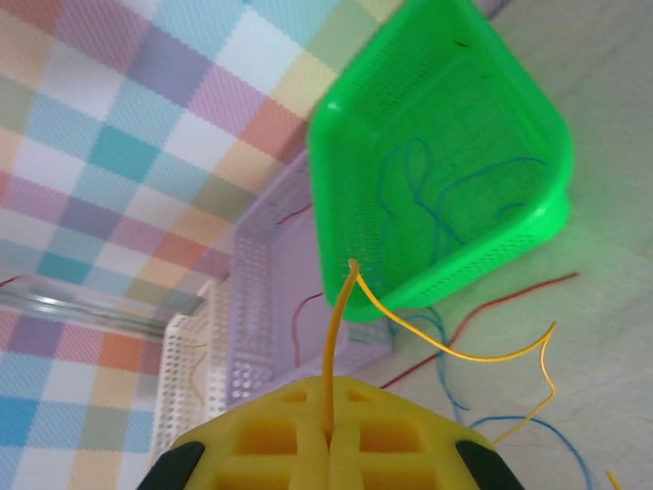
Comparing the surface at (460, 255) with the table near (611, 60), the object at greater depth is the table near (611, 60).
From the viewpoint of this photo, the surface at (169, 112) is 59.4 cm away.
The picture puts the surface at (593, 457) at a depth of 28.3 cm.
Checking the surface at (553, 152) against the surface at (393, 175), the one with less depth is the surface at (553, 152).
